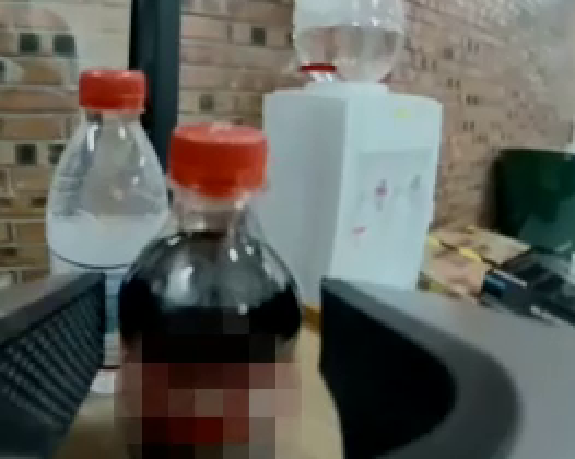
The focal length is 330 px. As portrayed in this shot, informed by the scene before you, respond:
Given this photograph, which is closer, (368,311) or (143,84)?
(368,311)

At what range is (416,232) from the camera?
74.8 centimetres

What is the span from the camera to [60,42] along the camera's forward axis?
0.203 meters

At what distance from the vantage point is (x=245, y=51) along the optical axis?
717 millimetres

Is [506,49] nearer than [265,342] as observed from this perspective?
No

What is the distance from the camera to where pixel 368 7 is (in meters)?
0.553

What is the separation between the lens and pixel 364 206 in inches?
24.17

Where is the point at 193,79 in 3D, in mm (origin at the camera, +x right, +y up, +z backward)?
(-207, 335, -670)

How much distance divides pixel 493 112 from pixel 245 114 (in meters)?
1.388

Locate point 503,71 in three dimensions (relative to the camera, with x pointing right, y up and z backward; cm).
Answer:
(116.9, 72.1, -150.7)

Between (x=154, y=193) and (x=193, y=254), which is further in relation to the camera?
(x=154, y=193)

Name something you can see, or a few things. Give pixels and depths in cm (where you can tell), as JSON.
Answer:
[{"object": "clear bottle", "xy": [97, 195]}, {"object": "cola bottle", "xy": [206, 322], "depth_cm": 9.5}]

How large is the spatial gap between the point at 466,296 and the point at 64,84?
108.8 cm

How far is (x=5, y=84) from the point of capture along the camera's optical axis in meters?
0.197

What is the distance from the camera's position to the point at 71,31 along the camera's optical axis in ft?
0.668

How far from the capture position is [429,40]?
1.101 metres

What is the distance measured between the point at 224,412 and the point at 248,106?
76.2 cm

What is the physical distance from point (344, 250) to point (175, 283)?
21.85 inches
